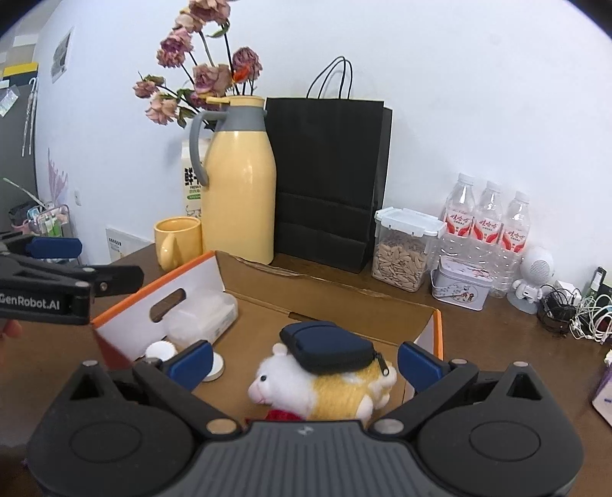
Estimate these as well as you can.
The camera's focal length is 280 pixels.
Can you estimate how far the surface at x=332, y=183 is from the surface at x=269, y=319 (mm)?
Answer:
Somewhere around 282 millimeters.
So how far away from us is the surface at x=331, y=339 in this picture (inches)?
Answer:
About 9.9 inches from the camera.
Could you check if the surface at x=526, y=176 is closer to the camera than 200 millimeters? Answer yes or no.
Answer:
No
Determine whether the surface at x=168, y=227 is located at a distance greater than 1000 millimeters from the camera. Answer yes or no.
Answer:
No
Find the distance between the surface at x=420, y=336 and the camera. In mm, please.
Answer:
Approximately 335 millimeters.
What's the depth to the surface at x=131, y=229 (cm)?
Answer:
The camera is 104.3 centimeters from the surface at x=131, y=229.
